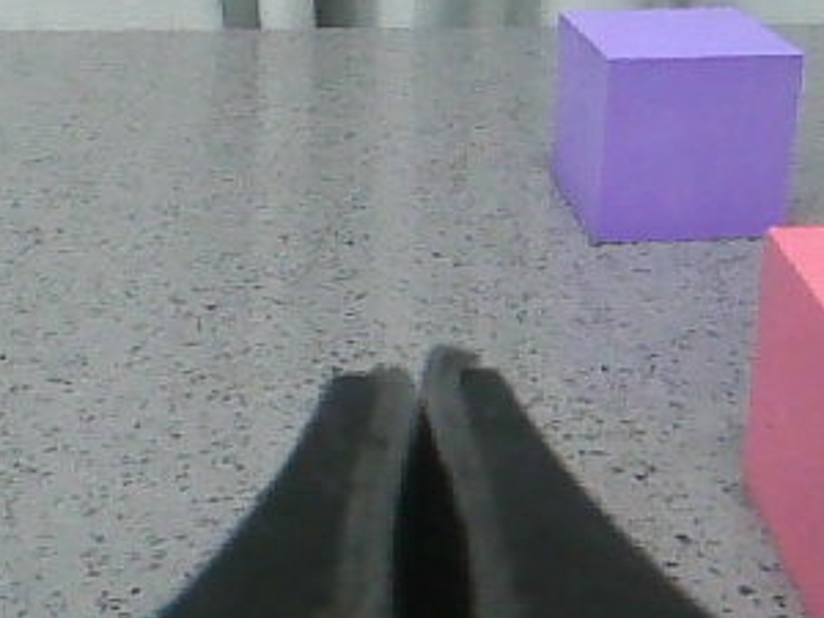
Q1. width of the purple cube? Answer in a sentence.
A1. The true width of the purple cube is 7.9 centimetres.

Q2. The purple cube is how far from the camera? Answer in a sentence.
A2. Measured from the camera, the purple cube is 39.9 centimetres away.

